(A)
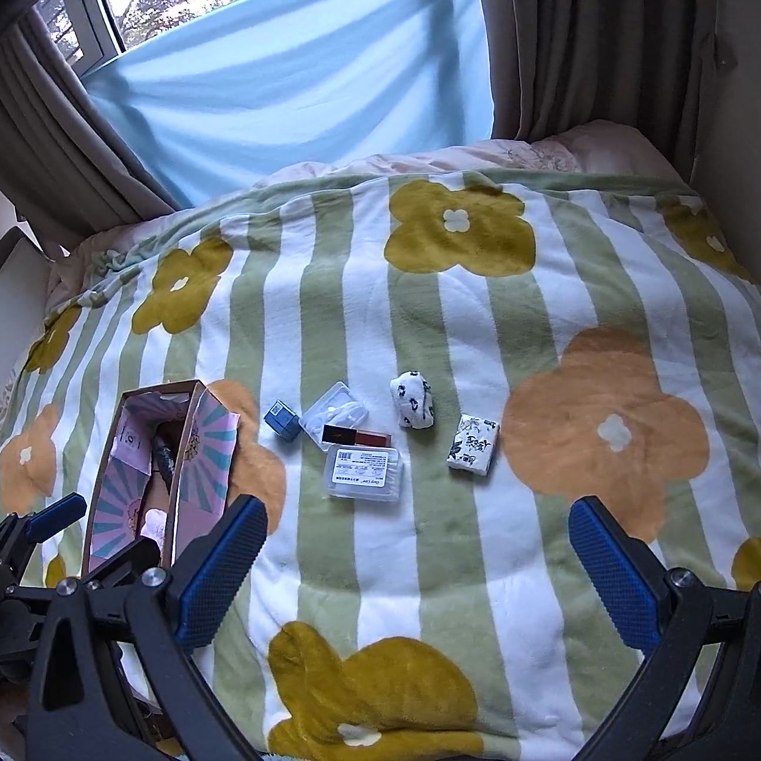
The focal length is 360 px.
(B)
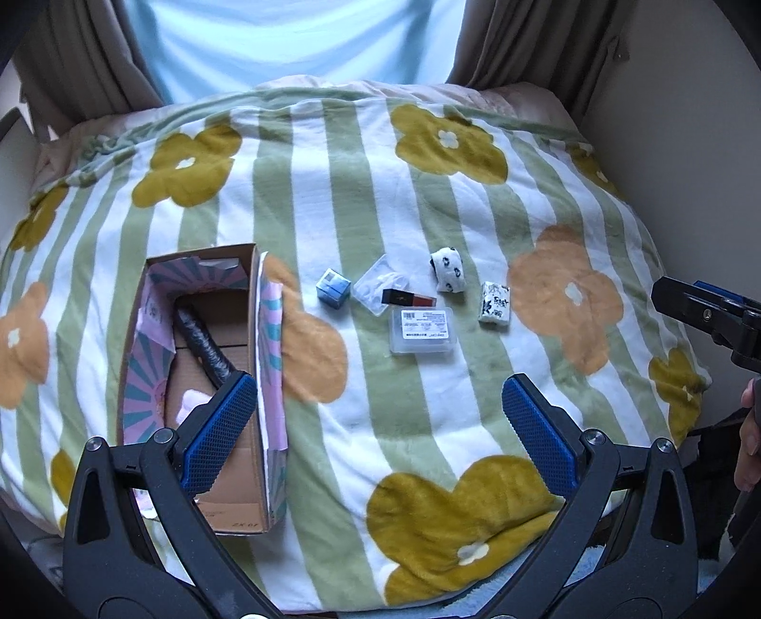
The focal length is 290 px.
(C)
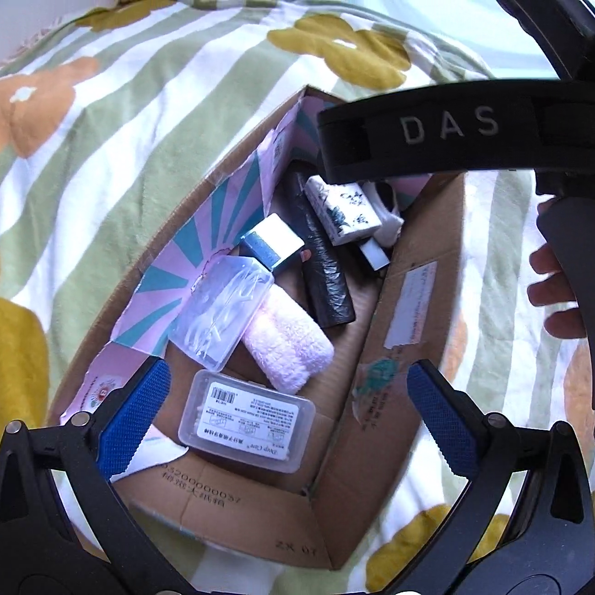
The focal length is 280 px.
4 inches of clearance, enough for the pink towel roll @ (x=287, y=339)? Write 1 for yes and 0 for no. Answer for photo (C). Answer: 1
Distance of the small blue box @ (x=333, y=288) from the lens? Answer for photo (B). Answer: Approx. 15.5 inches
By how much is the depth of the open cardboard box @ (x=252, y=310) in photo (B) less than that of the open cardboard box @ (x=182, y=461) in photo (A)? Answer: 2.6 inches
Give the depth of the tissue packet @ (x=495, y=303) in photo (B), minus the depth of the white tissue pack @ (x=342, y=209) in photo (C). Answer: 7.9 inches
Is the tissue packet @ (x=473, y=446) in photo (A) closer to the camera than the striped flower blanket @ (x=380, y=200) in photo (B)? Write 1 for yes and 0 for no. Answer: 1
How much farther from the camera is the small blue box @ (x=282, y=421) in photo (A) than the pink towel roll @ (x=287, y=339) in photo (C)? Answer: 9.8 inches
